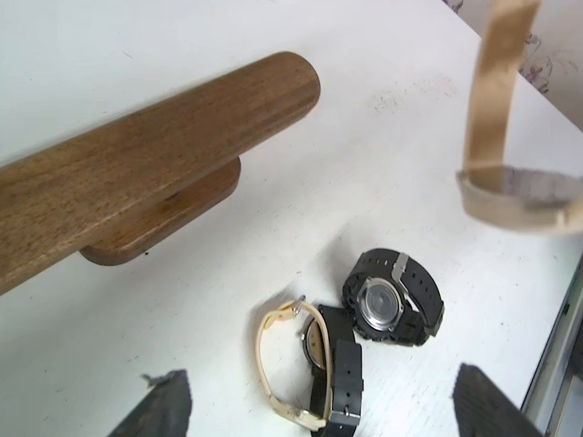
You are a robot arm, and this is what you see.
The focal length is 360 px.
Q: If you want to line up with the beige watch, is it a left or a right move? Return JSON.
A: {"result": "right"}
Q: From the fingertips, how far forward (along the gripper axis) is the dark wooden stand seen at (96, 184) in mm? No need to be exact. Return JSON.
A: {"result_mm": 105}
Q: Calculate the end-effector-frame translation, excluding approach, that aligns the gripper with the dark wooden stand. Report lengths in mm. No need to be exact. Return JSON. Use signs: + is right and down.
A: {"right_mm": -119, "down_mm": -3}
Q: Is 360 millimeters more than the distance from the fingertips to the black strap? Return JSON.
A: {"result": true}
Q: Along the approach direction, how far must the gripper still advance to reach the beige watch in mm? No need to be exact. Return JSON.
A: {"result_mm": 36}
